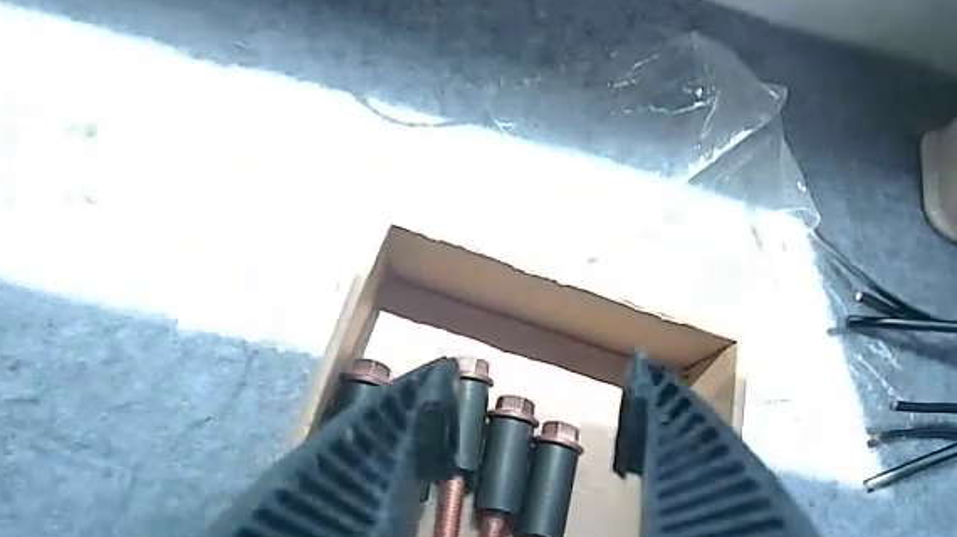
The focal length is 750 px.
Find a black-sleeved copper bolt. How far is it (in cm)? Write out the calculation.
Location: (543, 516)
Endpoints: (517, 523), (563, 533)
Apparent span = √((563 − 517)² + (533 − 523)²) = 47 px
Real span ≈ 1.7 cm
Depth = focal length × real span / apparent span = 750 × 1.7 / 47 = 27.1 cm
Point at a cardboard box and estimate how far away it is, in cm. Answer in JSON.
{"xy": [430, 297], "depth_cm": 32.4}
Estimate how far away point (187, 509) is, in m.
0.269
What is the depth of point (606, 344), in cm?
33.0
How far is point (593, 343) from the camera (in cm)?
33.2
